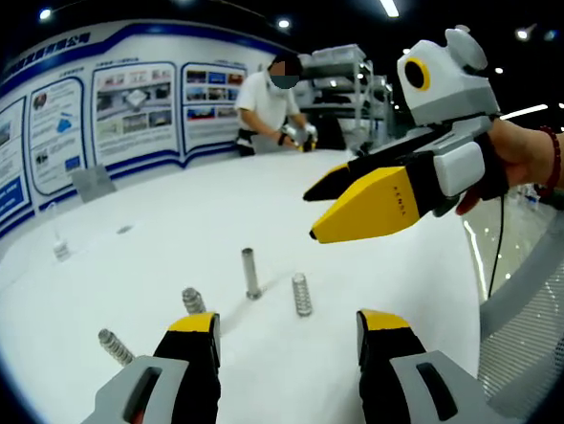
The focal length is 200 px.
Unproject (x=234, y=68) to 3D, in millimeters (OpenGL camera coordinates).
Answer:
(-625, 1894, -2133)

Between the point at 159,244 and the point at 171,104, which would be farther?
the point at 171,104

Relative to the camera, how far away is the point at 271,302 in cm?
19.5

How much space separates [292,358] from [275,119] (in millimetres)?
1540

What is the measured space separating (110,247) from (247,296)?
1.014ft

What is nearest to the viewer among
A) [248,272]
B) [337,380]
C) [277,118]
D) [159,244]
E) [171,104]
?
[337,380]

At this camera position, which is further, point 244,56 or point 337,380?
point 244,56

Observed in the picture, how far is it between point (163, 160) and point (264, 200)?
75.69 inches

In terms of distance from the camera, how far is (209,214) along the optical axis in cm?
41.9

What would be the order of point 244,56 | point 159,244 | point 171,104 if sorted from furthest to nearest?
point 244,56
point 171,104
point 159,244

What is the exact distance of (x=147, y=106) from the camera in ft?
5.00

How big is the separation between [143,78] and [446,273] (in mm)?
2468

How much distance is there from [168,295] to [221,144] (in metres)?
2.46

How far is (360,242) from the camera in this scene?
297 millimetres

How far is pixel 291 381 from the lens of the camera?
0.372ft

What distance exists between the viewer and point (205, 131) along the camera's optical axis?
215.3 centimetres

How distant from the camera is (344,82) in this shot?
3.08 meters

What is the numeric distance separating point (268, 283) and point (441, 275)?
0.23 m

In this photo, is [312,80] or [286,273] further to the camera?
[312,80]

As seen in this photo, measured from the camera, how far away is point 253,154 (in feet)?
4.81

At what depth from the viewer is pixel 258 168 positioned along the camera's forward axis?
88.8 centimetres

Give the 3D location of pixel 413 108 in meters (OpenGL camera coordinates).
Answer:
(0.111, 0.089, -0.130)

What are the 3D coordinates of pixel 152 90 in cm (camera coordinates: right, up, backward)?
(-133.0, 125.9, -148.9)
